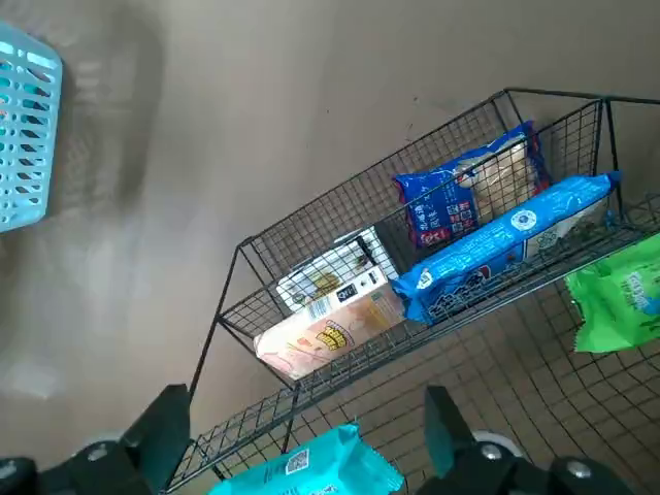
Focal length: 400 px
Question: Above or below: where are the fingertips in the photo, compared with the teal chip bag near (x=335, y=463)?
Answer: Above.

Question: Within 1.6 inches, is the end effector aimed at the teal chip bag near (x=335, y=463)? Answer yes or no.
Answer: No.

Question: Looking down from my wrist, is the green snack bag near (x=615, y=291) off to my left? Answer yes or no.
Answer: No.

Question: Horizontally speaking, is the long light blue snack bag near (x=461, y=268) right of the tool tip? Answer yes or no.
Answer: Yes.

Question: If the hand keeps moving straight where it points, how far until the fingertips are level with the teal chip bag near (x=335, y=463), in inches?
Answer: Around 2.7 inches.

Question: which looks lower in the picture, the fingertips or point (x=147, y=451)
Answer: Point (x=147, y=451).

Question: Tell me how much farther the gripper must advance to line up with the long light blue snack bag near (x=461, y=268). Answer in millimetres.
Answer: Around 231 millimetres.

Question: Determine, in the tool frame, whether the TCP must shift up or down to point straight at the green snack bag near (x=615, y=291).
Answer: Up.

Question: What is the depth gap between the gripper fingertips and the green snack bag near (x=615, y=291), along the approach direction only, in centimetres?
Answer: Around 4.5 centimetres.

